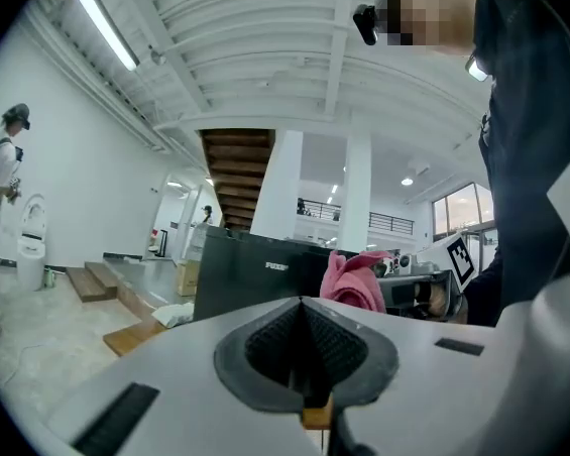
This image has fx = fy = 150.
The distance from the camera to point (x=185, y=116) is 182.0 cm.
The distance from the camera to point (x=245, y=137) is 215.5 cm.
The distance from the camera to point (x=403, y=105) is 115.0 cm.
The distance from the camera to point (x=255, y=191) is 295.6 cm.
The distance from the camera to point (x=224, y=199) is 323.3 cm.
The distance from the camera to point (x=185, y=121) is 183.6 cm.
